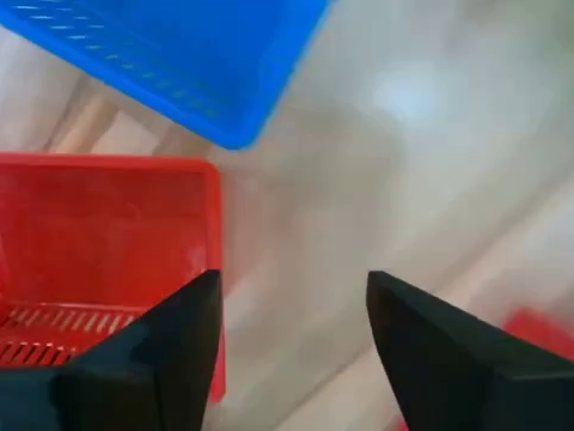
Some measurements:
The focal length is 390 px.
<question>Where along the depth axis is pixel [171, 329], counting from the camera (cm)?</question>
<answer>Approximately 6.8 centimeters.</answer>
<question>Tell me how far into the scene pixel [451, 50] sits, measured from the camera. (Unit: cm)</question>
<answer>Approximately 18.3 centimeters.</answer>
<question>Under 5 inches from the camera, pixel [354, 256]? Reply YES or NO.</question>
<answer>NO.</answer>
